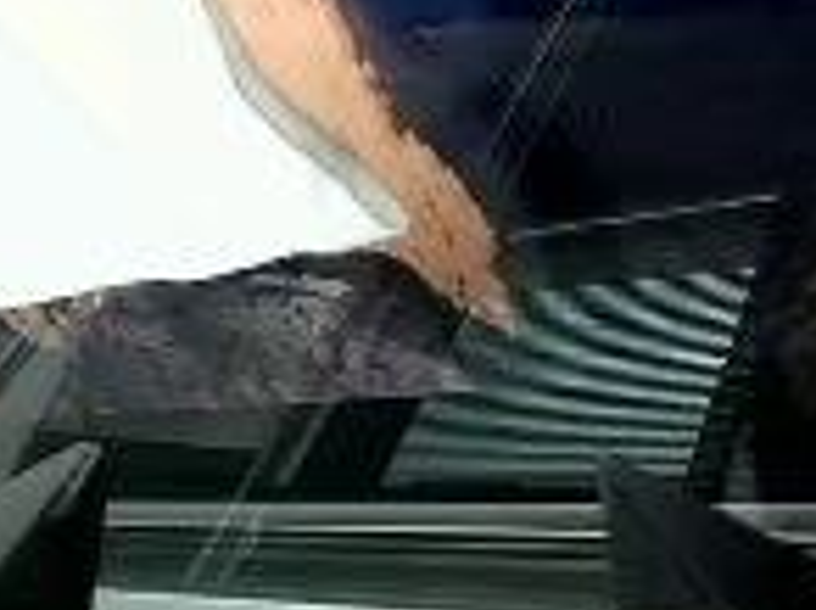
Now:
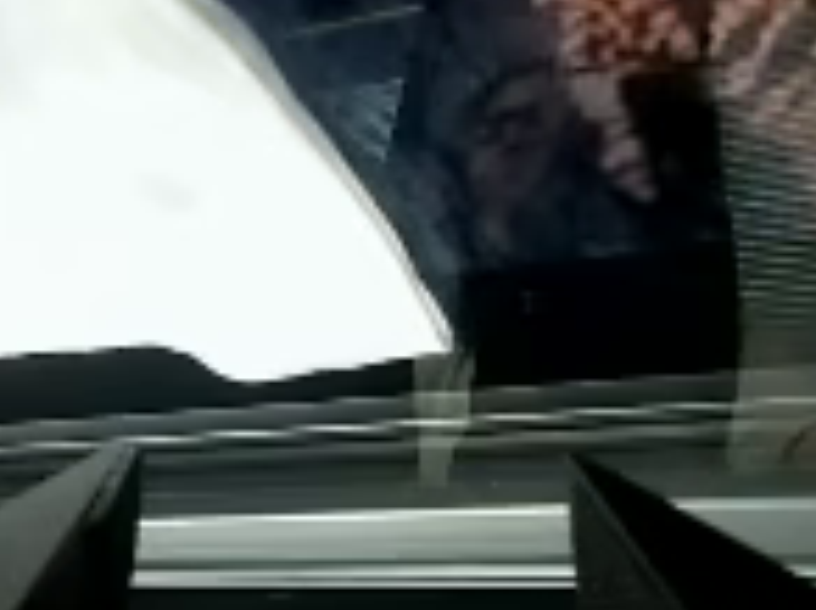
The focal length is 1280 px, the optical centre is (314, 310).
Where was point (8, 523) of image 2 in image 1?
on the gripper
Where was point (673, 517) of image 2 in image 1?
on the gripper
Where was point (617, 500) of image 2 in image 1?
on the gripper
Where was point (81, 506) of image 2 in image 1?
on the gripper
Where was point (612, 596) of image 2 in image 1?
on the gripper
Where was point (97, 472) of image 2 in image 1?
on the gripper
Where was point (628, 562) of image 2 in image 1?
on the gripper
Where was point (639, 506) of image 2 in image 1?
on the gripper
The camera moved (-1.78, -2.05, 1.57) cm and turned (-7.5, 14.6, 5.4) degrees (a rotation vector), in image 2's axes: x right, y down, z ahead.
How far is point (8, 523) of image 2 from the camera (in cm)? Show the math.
Match in image 1: it moves with the camera, so can't triangulate
Depth by eye: about 13.7 cm
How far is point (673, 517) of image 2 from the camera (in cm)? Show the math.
Match in image 1: it moves with the camera, so can't triangulate
Depth by eye: about 14.2 cm
